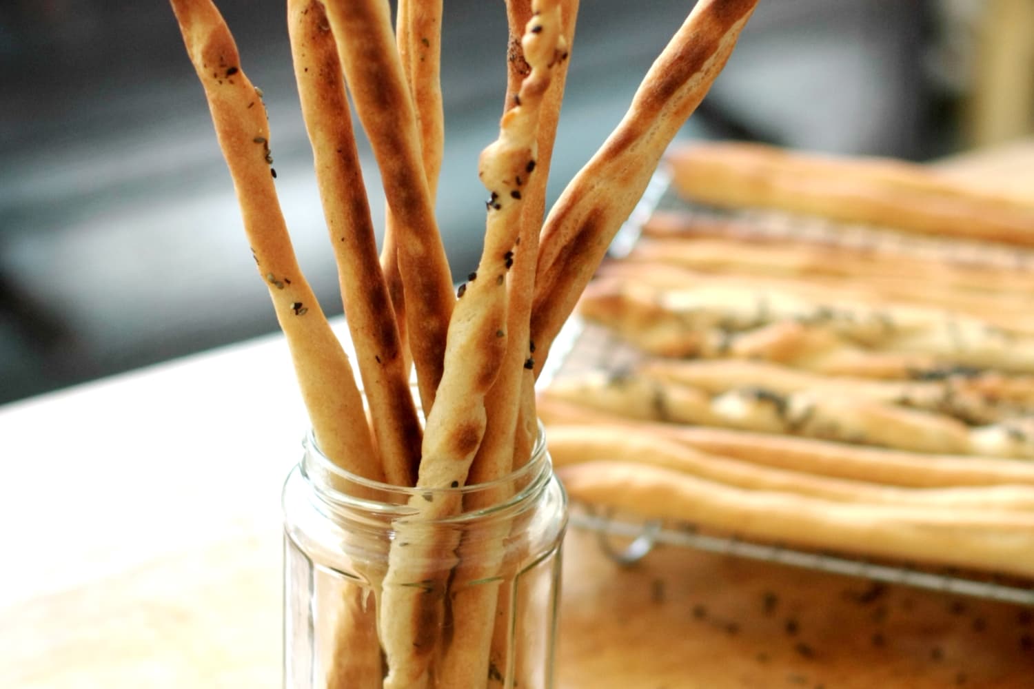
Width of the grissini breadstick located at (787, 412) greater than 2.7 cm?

No

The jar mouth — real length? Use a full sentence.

The longest side of the jar mouth is approximately 5.9 cm.

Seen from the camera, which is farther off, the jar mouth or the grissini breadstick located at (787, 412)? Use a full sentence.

For the jar mouth versus the grissini breadstick located at (787, 412), the deeper object is the grissini breadstick.

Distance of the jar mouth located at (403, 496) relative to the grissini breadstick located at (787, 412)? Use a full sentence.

The actual distance between the grissini breadstick located at (787, 412) and the jar mouth located at (403, 496) is close to 23.9 cm.

